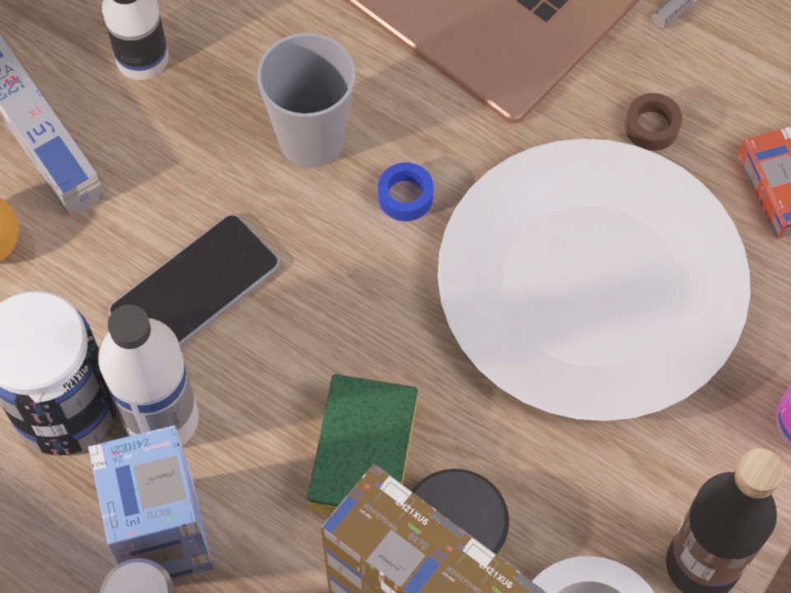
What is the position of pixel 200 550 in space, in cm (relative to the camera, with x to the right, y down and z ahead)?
(-15.0, 19.5, 127.9)

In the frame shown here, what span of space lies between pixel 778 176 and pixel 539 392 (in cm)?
29.3

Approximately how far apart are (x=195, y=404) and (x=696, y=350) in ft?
1.377

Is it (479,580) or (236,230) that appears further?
(236,230)

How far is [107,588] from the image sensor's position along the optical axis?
118.8 centimetres

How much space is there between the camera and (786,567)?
7.357 ft

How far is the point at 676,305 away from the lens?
1426 mm

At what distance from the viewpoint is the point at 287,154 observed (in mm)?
1477

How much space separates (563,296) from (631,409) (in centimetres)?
12.3

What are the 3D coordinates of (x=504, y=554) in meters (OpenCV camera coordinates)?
(0.088, 0.207, 1.337)

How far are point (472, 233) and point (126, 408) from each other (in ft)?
1.129

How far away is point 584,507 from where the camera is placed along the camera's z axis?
1.354 metres

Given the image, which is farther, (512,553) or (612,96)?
(612,96)

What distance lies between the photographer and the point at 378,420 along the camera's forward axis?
4.428ft

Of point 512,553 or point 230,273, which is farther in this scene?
point 230,273

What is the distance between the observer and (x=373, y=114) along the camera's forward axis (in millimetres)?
1509

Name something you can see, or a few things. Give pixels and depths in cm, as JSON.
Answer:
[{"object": "sponge", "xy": [360, 436], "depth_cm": 134.4}, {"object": "box", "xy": [151, 501], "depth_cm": 122.1}]

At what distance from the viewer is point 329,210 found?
1467 millimetres
